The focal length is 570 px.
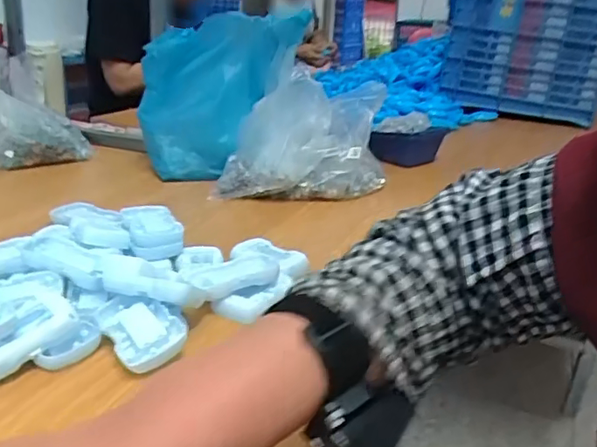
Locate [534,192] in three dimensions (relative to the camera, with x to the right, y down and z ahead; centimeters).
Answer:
(13.0, -1.7, 31.6)

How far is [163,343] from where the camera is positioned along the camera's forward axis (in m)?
0.484

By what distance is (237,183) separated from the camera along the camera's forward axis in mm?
881

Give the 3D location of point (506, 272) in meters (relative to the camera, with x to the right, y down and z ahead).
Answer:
(0.116, 0.027, 0.320)

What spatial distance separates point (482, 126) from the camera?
60.58 inches

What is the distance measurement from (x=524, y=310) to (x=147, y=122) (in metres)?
0.742

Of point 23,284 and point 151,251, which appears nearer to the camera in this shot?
point 23,284

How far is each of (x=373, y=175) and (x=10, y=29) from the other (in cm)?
76.8

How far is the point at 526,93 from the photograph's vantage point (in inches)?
63.12

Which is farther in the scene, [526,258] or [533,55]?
[533,55]

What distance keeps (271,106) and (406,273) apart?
1.919ft

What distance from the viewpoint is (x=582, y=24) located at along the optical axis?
1.545 m

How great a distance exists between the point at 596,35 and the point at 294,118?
43.26 inches

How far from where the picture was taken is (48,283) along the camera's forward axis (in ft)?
1.839

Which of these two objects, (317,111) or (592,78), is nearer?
(317,111)

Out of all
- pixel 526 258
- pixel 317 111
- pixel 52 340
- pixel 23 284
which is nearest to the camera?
pixel 526 258

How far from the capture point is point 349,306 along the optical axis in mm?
321

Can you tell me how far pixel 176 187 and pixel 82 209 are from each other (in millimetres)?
205

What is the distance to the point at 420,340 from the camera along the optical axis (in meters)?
0.335

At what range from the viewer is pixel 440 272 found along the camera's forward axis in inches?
13.55

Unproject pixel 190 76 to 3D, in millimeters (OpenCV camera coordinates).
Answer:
(-174, -237, 925)

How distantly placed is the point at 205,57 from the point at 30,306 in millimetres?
548

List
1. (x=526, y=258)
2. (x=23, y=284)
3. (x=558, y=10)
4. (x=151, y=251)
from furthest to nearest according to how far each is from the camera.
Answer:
(x=558, y=10) > (x=151, y=251) > (x=23, y=284) > (x=526, y=258)
